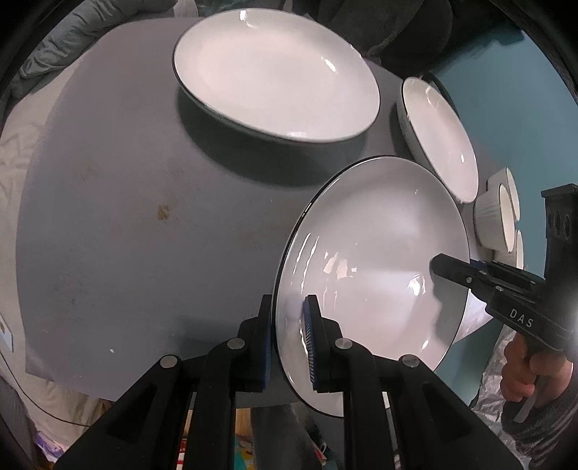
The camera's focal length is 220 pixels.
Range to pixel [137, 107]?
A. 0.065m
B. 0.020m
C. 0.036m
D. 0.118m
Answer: D
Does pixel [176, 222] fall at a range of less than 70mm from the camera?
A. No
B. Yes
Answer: A
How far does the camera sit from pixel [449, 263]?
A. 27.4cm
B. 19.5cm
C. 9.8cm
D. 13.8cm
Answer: D
